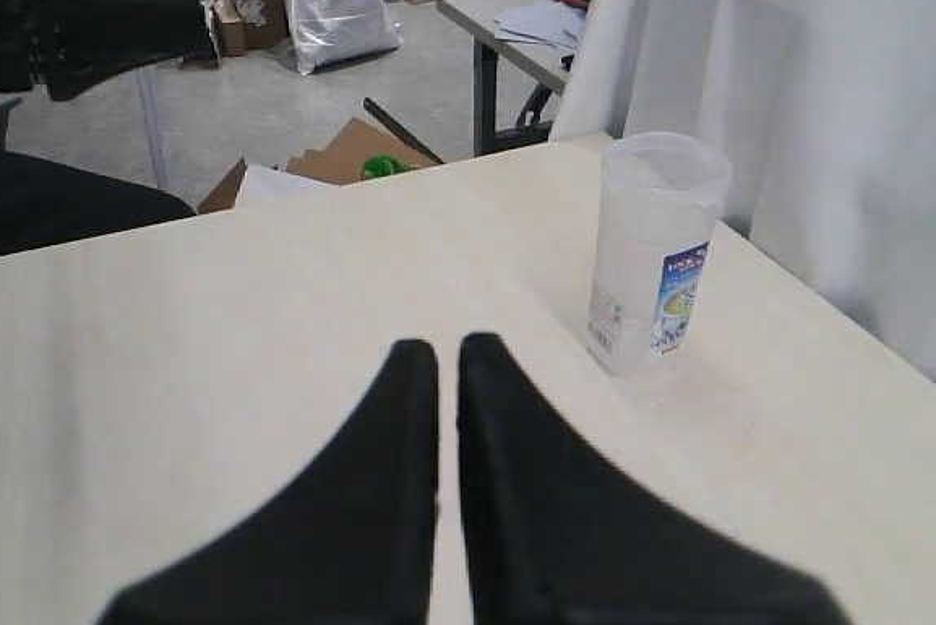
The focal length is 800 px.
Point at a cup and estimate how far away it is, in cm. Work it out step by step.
Pixel: (664, 179)
Edge pixels: (650, 363), (669, 133)
Apparent size = √((669 − 650)² + (363 − 133)²) = 231 px
True size ≈ 17.0 cm
Distance = focal length × true size ÷ apparent size = 800 × 17.0 ÷ 231 = 58.9 cm
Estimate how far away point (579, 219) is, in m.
0.79
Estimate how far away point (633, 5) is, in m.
0.87
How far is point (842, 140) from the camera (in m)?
0.64
